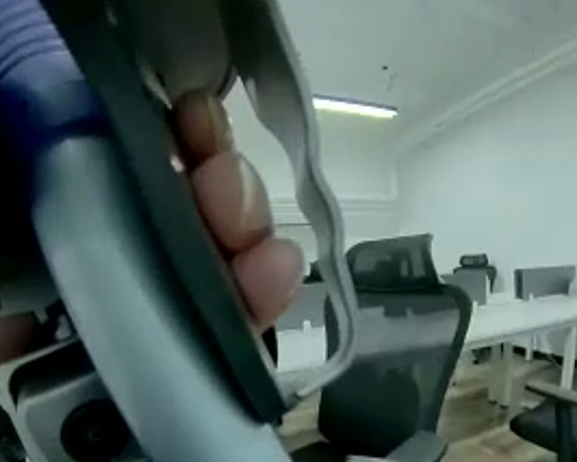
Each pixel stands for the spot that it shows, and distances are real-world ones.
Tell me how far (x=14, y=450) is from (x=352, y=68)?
185.01 inches

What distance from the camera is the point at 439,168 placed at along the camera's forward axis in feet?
14.640

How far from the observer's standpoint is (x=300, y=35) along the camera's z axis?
3.521 m

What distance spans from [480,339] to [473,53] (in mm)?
3572

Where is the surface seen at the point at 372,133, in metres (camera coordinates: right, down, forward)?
(1.324, -1.585, 5.255)

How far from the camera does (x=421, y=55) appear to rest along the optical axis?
3706mm

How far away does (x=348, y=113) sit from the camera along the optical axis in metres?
5.150

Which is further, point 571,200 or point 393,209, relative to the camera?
point 393,209

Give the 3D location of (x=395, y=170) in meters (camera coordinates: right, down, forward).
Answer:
(1.742, -1.023, 5.337)

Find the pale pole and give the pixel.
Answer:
(168, 376)

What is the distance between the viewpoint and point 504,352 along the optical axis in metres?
2.213

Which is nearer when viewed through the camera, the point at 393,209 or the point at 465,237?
the point at 465,237

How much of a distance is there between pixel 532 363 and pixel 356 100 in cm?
354.0

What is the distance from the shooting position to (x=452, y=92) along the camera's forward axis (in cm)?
409.0

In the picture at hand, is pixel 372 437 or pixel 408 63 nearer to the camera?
pixel 372 437

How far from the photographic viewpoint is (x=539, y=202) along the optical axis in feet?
9.923

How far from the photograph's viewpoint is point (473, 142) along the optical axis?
387.0 cm

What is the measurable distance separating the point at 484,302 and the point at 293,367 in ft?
6.084
